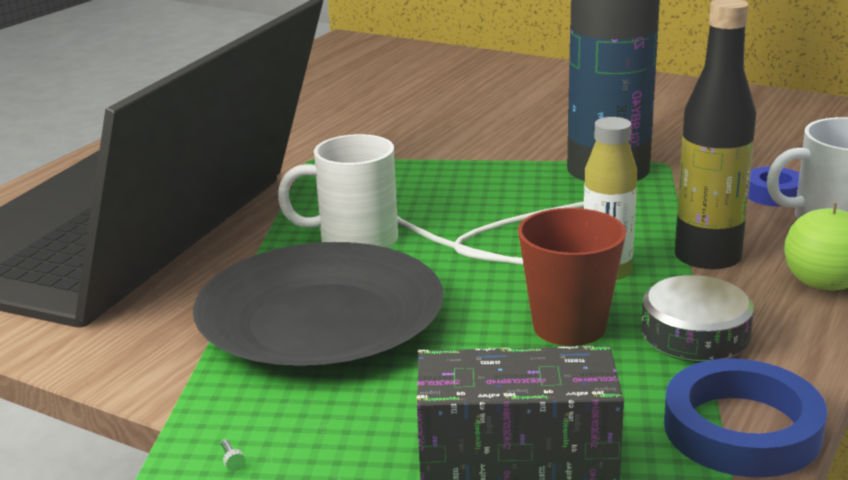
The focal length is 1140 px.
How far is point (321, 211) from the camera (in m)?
1.066
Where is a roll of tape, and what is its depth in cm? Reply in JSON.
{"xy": [742, 446], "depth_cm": 74.5}
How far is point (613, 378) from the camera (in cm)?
73.4
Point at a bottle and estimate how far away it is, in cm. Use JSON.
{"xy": [717, 148], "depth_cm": 96.3}
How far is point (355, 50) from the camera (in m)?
1.644
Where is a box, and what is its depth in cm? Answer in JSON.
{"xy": [519, 414], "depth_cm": 71.8}
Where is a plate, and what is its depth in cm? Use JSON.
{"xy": [318, 303], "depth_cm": 97.5}
